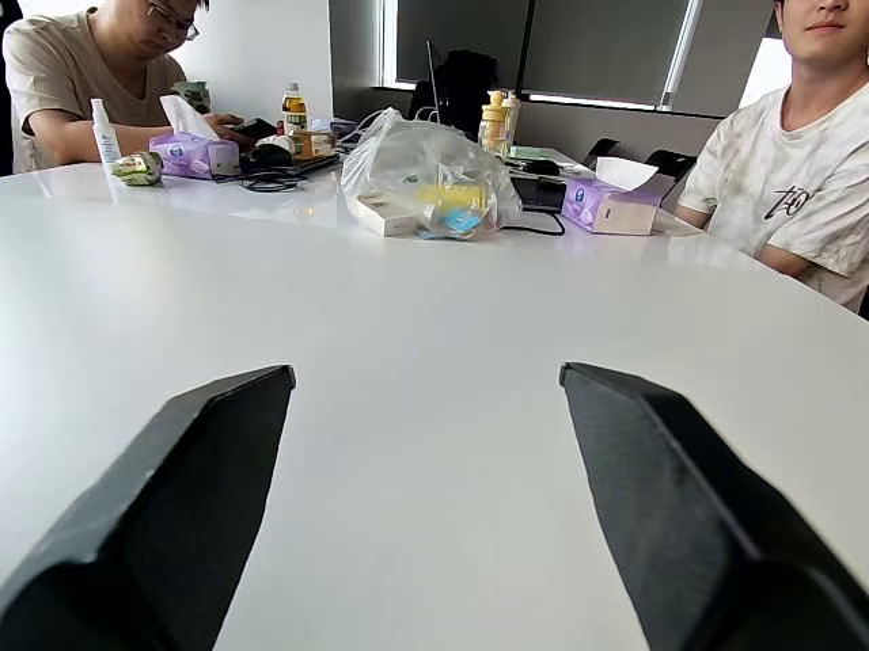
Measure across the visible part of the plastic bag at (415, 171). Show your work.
True size ≈ 24.7 cm
Edges: (350, 155), (519, 198)
Apparent size = √((519 - 350)² + (198 - 155)²) = 174 px
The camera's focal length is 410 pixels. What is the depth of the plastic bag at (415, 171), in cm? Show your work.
Depth = focal length × true size / apparent size = 410 × 24.7 / 174 = 58.2 cm
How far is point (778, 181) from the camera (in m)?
0.78
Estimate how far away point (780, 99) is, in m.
0.81
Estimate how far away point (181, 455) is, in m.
0.06
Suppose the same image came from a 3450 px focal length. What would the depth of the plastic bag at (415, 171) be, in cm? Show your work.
Depth = focal length × true size / apparent size = 3450 × 24.7 / 174 = 489.7 cm
